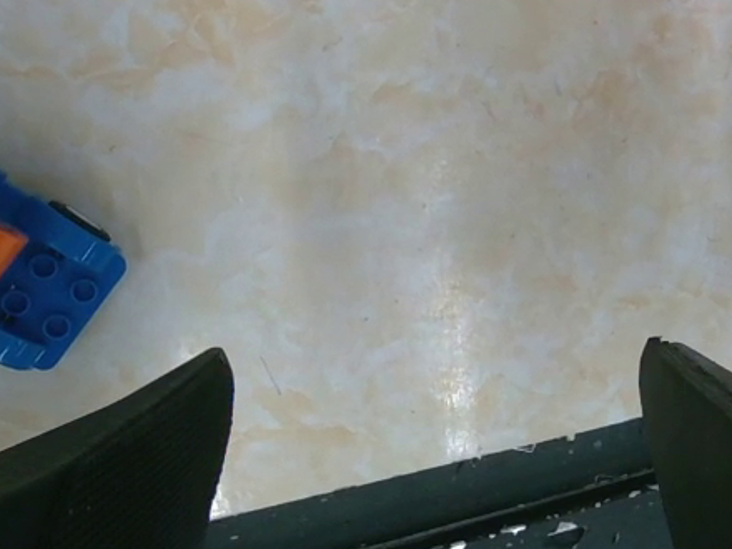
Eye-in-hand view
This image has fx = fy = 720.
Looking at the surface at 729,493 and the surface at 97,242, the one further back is the surface at 97,242.
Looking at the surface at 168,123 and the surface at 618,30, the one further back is the surface at 618,30.
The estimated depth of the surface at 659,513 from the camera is thirty-nine centimetres.
